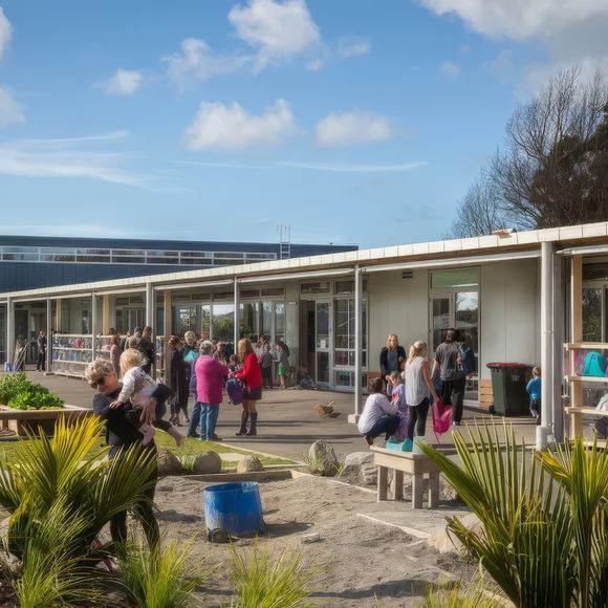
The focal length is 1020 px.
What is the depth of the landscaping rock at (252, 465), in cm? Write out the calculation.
Edge pixels: (236, 467), (263, 465)
True size ≈ 29.0 cm
Size in the image = √((263 − 236)² + (467 − 465)²) = 27 px
Depth = focal length × true size ÷ size in the image = 1020 × 29.0 ÷ 27 = 1095.6 cm
